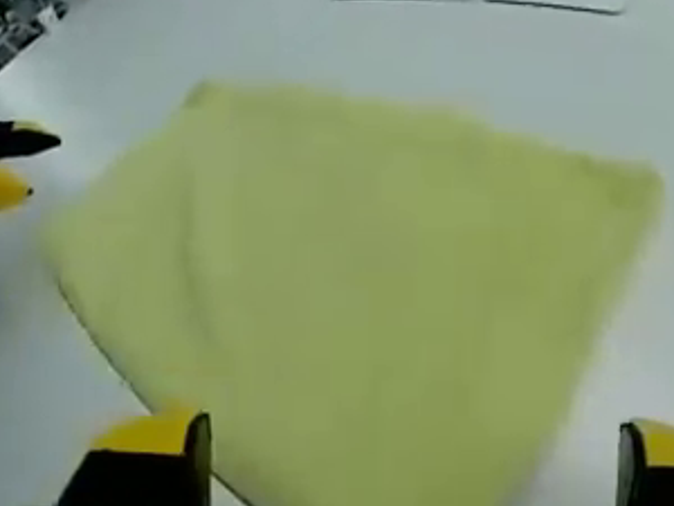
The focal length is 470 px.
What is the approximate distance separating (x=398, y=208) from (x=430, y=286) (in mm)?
49

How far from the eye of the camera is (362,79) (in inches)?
12.75

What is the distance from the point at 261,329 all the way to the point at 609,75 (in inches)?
9.78

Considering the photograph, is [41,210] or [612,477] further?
[41,210]

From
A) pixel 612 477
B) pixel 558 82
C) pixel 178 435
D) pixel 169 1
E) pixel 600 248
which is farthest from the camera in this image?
pixel 169 1

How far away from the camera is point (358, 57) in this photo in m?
0.348

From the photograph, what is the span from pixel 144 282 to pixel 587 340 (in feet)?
0.762

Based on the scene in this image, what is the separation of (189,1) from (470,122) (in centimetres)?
62.8

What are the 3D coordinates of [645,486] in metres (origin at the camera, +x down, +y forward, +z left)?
(0.047, 0.068, -0.056)

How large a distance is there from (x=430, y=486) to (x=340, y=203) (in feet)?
0.479

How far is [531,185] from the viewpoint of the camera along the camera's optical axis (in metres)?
0.208

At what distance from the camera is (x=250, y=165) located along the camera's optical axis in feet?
0.965

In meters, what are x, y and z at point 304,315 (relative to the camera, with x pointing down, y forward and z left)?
(0.028, 0.211, 0.015)

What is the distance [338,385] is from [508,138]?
0.503 ft

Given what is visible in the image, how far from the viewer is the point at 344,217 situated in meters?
0.237

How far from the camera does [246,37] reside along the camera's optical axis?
46.2 cm

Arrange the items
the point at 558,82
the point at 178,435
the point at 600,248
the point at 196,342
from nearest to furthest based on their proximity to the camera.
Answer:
the point at 178,435
the point at 600,248
the point at 196,342
the point at 558,82

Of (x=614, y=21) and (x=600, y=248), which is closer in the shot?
(x=600, y=248)

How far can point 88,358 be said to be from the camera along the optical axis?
24.6 centimetres

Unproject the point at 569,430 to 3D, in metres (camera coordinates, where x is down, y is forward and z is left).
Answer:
(0.064, 0.142, -0.078)

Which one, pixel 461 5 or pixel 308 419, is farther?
pixel 461 5

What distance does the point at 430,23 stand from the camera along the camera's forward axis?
0.350 meters

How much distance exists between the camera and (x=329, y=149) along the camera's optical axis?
0.275 meters
